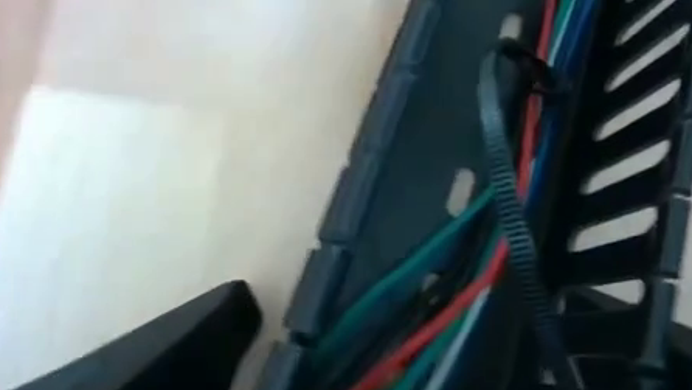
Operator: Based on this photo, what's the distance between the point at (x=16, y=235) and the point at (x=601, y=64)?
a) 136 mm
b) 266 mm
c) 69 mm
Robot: a
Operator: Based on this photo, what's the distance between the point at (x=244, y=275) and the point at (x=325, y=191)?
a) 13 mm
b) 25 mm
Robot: b
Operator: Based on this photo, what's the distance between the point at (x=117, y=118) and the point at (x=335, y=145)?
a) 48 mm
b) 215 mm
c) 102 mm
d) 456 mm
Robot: a
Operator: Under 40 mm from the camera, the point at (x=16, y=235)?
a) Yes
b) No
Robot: b
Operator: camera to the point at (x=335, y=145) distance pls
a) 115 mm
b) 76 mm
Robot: a
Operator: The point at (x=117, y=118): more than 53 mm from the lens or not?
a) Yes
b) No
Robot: a
